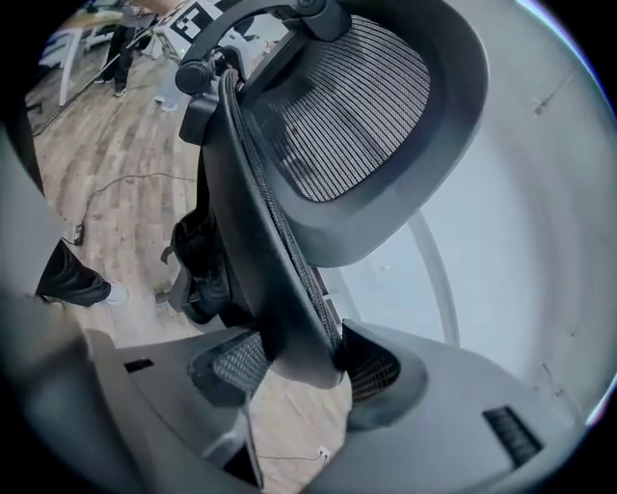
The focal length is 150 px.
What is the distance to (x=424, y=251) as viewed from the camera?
4.093 feet

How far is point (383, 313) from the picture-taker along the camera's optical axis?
151.4cm

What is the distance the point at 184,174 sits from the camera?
96.7cm

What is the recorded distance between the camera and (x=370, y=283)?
1.573 meters

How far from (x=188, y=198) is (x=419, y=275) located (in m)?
2.254

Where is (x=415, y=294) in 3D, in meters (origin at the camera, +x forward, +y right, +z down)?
(1.322, 1.162, 0.516)

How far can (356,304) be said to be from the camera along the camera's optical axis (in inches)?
66.24

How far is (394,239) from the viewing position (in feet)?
4.610

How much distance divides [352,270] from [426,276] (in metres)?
0.822

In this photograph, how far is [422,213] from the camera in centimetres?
121.3

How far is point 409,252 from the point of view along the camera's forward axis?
4.382 feet

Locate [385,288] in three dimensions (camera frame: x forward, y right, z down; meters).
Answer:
(1.495, 0.865, 0.473)

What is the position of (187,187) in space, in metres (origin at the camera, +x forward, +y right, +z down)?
(0.947, -0.997, -0.490)

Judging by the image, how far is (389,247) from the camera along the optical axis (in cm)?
143.9

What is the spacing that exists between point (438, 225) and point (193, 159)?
2471 millimetres
